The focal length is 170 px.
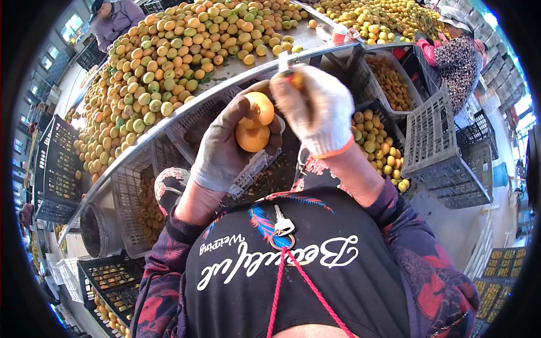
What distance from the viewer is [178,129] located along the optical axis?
80.3 centimetres

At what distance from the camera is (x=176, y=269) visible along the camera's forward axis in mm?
200

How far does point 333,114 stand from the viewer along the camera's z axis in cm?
18.0

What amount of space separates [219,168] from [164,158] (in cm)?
70.1

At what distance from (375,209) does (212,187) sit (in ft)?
0.79

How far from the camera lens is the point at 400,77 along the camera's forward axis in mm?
776

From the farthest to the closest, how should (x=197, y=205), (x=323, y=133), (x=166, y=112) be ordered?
(x=166, y=112) → (x=197, y=205) → (x=323, y=133)

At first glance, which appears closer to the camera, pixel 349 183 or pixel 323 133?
pixel 323 133

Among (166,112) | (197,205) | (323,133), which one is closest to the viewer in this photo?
(323,133)

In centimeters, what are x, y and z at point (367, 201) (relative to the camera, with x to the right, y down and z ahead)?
(13.4, 5.0, 23.0)

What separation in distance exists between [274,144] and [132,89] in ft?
1.85

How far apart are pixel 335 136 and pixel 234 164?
138mm

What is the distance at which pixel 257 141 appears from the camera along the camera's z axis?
0.766 feet

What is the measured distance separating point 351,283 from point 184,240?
0.760 ft

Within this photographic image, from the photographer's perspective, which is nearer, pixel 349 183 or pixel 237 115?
pixel 237 115

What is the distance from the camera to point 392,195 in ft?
0.73

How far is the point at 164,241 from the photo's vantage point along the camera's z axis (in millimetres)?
215

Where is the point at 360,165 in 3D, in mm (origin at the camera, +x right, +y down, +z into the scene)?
(113, -5, 216)

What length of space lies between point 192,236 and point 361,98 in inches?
41.08

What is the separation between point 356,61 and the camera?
2.551 ft

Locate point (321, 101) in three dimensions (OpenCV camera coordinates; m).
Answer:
(0.047, -0.071, 0.171)

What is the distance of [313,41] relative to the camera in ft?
1.89
